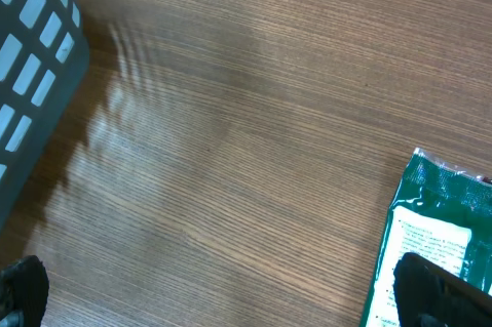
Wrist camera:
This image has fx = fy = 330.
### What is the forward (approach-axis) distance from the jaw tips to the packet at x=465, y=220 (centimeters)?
12.0cm.

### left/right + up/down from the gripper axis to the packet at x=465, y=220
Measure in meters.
Right by 0.173m, down by 0.071m.

